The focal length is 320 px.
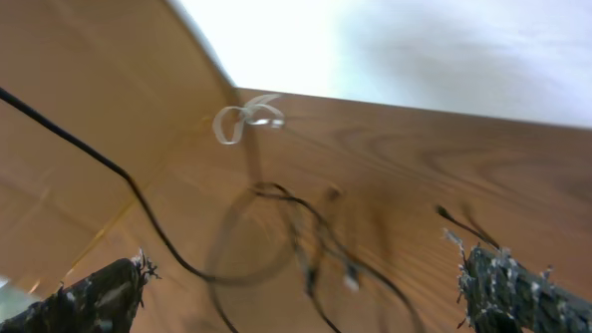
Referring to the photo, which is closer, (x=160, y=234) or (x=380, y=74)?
(x=380, y=74)

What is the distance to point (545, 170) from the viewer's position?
44.7cm

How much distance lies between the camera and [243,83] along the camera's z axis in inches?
40.53

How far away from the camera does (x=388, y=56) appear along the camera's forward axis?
57.6cm

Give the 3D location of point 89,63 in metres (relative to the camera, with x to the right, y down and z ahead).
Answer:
(-0.521, -0.260, 0.802)

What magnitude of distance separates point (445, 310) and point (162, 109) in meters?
0.872

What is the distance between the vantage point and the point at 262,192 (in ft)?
2.295

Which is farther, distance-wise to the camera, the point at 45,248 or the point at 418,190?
the point at 45,248

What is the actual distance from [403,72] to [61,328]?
0.608m

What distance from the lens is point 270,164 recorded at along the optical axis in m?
0.748

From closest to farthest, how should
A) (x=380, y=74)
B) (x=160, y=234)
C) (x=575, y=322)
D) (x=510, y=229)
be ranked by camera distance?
1. (x=575, y=322)
2. (x=510, y=229)
3. (x=380, y=74)
4. (x=160, y=234)

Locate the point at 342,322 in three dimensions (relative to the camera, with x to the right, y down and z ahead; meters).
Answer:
(0.065, 0.219, 0.452)

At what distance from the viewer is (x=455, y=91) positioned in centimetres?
54.6

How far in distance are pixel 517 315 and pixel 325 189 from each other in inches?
21.58

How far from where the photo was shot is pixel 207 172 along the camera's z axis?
84.9 cm

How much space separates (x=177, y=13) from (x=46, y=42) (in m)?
0.335

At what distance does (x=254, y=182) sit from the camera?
2.410ft

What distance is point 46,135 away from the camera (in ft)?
2.551

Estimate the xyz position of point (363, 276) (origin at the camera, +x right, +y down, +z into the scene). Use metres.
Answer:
(0.100, 0.163, 0.478)

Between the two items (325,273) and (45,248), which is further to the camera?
(45,248)

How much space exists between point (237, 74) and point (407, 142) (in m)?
0.619

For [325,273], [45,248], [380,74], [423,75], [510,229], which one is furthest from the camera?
[45,248]

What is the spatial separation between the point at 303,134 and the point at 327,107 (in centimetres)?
9.0
